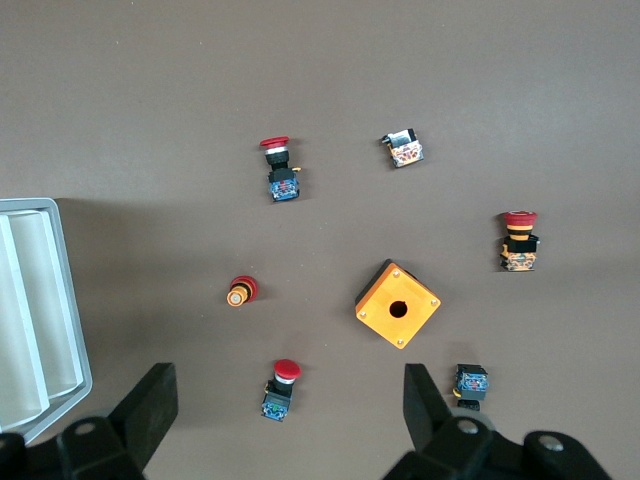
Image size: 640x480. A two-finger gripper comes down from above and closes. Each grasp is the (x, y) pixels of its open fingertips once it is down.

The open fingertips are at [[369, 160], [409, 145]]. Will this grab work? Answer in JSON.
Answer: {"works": false, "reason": "finger_hits_object"}

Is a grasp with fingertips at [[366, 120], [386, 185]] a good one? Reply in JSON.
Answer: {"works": false, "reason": "slips"}

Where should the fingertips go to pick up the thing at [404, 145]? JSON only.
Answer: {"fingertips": [[380, 155], [424, 141]]}

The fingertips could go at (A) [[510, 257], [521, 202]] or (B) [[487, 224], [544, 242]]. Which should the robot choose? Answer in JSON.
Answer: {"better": "B", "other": "finger_hits_object"}

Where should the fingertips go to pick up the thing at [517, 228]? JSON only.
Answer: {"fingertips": [[494, 240], [540, 239]]}

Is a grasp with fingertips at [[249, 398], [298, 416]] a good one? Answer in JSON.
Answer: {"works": true}

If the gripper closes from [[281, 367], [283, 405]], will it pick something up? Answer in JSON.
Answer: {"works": false, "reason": "too_narrow"}

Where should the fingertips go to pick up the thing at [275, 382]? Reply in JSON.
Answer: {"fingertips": [[261, 379], [300, 392]]}

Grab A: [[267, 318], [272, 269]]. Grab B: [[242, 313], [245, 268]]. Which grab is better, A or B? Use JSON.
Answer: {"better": "B", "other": "misses"}

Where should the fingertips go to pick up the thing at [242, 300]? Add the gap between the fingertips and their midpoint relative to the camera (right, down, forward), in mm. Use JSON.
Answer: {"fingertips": [[241, 315], [245, 266]], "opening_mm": 68, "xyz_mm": [-106, 62, 517]}

